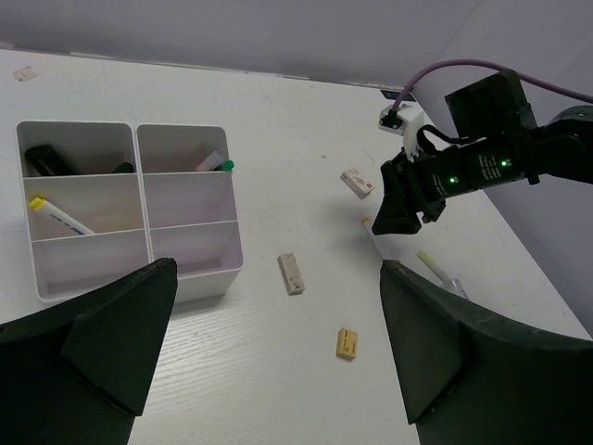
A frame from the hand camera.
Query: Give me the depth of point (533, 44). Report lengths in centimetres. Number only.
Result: 73.6
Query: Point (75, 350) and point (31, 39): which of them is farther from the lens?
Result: point (31, 39)
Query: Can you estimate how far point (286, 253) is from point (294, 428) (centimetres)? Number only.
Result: 21.1
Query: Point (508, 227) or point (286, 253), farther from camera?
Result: point (508, 227)
